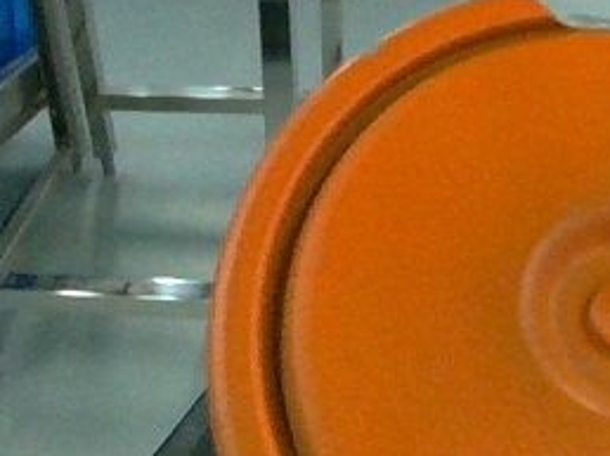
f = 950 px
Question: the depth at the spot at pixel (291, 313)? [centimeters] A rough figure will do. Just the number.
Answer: 7

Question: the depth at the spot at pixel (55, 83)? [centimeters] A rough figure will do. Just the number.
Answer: 181

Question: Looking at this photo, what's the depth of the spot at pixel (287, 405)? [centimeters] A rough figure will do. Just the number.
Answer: 7

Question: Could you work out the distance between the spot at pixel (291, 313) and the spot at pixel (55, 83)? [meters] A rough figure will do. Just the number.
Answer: 1.82

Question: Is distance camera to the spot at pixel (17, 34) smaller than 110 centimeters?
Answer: no

